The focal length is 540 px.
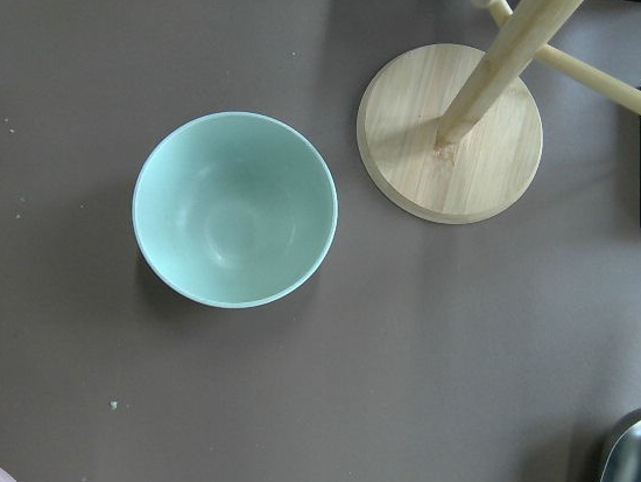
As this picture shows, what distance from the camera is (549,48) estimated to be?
11.68 inches

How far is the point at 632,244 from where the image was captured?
1.420 feet

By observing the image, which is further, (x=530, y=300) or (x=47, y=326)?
(x=530, y=300)

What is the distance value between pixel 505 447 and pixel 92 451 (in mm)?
293

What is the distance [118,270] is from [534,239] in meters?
0.320

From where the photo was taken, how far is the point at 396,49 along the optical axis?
1.487 ft

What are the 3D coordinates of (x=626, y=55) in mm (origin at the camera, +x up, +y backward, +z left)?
(160, -470, -264)

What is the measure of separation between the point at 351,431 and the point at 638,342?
0.761ft

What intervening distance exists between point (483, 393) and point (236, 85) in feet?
1.000

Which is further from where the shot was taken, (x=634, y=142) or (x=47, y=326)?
(x=634, y=142)

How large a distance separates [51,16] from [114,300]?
23.7cm

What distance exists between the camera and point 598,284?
0.423 metres

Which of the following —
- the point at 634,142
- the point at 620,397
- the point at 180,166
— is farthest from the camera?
the point at 634,142

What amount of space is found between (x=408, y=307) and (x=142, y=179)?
21.1 cm

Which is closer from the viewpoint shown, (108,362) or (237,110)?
(108,362)

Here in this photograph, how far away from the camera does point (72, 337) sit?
0.382m

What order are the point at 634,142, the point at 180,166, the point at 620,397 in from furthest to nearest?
1. the point at 634,142
2. the point at 620,397
3. the point at 180,166

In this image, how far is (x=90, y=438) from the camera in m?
0.369

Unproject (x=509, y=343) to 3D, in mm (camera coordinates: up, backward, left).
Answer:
(-78, -407, -143)

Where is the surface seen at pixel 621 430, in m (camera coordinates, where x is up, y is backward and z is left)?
(-0.132, -0.375, -0.211)

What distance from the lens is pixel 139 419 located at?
374mm

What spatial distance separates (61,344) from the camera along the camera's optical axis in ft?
1.248

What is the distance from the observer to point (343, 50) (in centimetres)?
44.9
